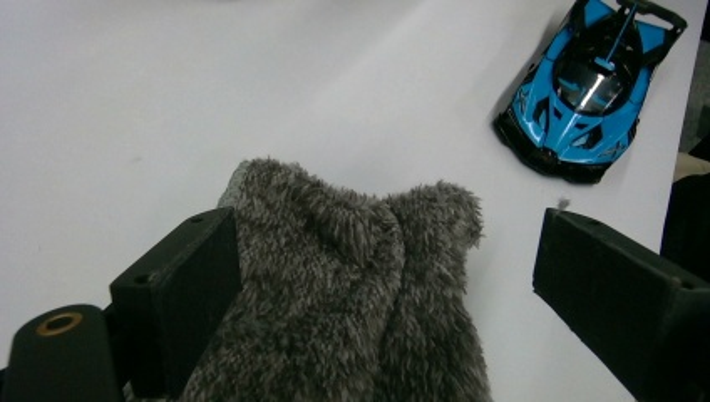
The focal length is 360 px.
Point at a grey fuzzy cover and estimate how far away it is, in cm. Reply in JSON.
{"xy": [345, 329], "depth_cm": 11.8}
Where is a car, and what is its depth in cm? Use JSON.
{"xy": [565, 123], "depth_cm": 19.9}
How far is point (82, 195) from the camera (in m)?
0.175
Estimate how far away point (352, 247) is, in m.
0.144
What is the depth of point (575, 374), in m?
0.158
